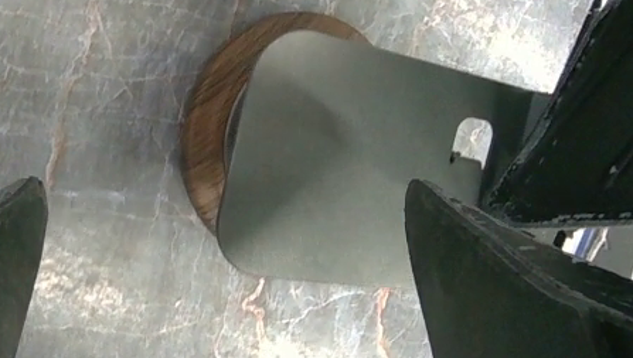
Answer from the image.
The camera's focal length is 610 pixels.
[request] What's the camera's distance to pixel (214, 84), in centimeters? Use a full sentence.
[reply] The range from the camera to pixel (214, 84) is 20.5 centimeters.
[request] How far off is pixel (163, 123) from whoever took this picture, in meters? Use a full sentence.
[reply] The z-distance from the camera to pixel (163, 123) is 0.199 meters.
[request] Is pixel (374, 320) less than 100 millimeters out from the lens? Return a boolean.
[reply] false
